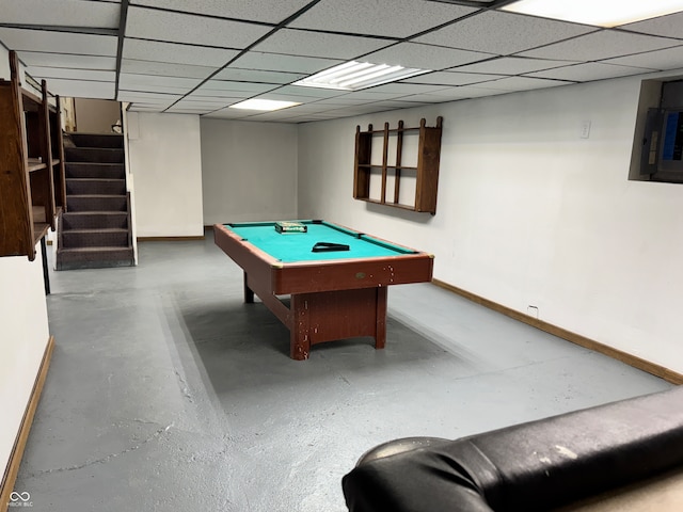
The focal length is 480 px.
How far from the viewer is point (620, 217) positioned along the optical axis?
11.6ft

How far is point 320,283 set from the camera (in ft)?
10.5

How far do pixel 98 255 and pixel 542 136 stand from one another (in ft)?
17.5

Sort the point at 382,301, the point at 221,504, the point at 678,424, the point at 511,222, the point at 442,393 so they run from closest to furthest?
the point at 678,424
the point at 221,504
the point at 442,393
the point at 382,301
the point at 511,222

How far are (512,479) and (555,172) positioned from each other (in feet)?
11.8

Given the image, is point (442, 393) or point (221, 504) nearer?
point (221, 504)

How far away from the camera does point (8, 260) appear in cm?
234

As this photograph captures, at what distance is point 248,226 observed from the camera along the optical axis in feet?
16.4

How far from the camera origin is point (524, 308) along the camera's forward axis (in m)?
4.46

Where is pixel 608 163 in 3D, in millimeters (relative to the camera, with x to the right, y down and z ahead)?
(2024, -699, 3619)

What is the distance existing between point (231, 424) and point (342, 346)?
1333 millimetres

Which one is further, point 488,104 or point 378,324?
point 488,104

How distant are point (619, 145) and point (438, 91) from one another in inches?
64.3

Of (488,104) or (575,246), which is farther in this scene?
(488,104)

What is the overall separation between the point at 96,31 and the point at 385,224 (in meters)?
4.81

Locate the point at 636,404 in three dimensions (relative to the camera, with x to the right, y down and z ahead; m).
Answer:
(0.77, 0.39, 1.25)

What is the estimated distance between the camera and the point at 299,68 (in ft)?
11.1

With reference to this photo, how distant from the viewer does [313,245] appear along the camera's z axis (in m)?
4.07

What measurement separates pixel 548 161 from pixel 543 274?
989 mm

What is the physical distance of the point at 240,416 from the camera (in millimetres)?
2742

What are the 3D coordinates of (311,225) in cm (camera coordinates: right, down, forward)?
(-34, -34, 531)

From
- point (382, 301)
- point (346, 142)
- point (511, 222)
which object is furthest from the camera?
point (346, 142)

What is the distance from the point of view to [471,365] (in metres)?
3.49
